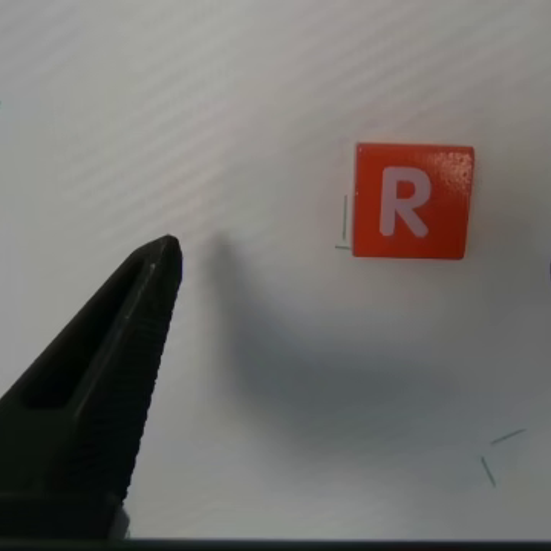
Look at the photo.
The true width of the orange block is 0.03 metres.
